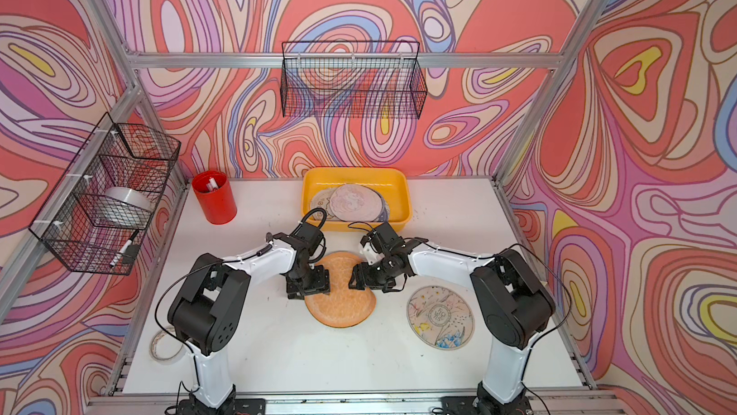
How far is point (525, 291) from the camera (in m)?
0.533
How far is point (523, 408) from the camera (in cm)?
75.3
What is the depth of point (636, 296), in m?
0.709
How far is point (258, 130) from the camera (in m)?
1.114
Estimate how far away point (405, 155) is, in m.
1.191
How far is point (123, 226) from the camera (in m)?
0.769
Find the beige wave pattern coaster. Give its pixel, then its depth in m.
(438, 316), 0.898 m
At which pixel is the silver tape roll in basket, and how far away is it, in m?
(122, 207), 0.709 m
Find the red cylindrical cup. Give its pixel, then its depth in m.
(214, 190), 1.017 m
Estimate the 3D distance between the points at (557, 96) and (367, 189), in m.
0.621
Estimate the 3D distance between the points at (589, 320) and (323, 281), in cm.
68.5
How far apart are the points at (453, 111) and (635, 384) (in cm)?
82.0
